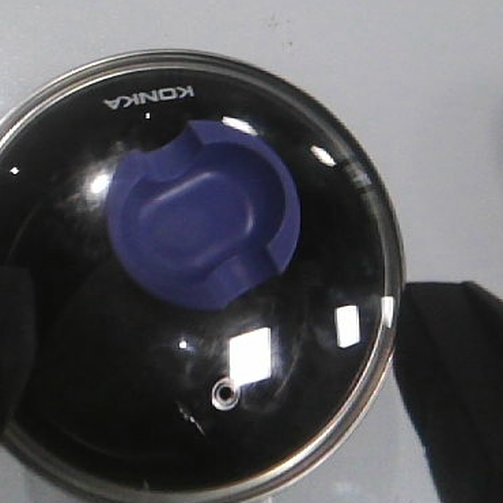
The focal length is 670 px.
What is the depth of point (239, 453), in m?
0.227
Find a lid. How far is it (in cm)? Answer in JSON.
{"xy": [199, 222], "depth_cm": 21.1}
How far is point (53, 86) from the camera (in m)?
0.265
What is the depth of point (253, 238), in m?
0.210
